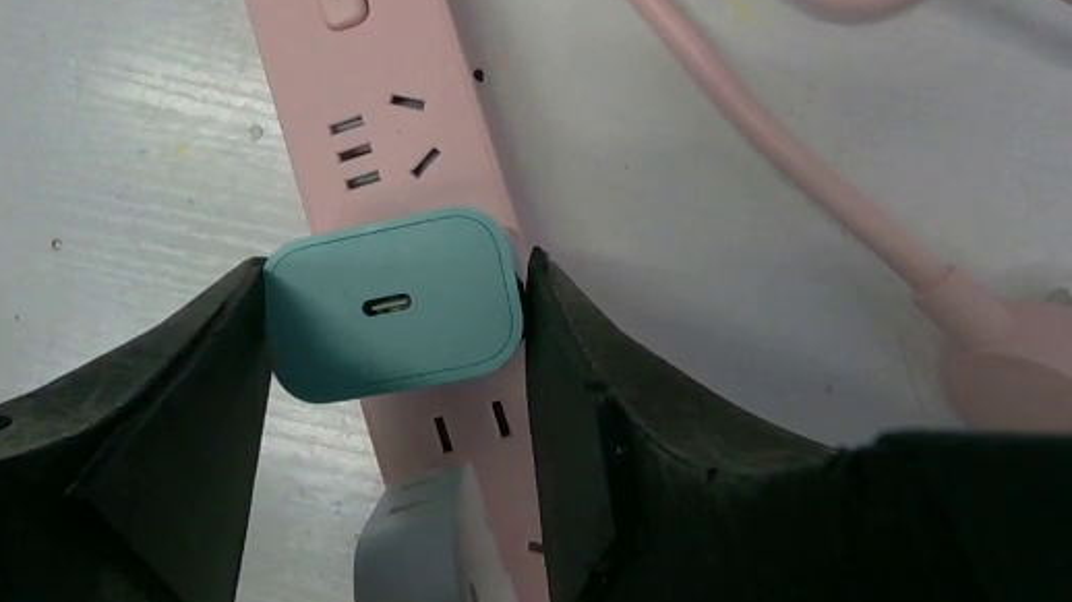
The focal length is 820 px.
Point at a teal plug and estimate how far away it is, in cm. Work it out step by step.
Pixel: (398, 305)
Edge pixels: (379, 224), (407, 387)
Span in the image = √((407 - 379)² + (387 - 224)²) = 165 px
Physical span ≈ 2.7 cm
Distance = focal length · physical span / span in the image = 820 · 2.7 / 165 = 13.4 cm
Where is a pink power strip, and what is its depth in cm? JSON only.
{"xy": [371, 81], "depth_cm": 16.8}
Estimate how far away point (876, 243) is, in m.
0.172
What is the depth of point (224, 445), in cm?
10.9
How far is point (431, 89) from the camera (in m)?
0.165
